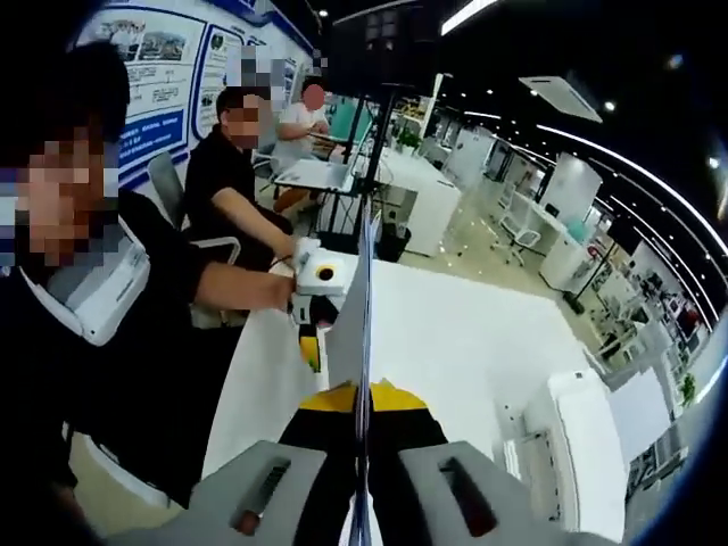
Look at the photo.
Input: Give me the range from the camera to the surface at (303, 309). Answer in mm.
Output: ~346 mm
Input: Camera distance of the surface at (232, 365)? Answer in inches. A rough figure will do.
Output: ~15 in
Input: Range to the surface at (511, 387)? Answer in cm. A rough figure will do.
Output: ~47 cm
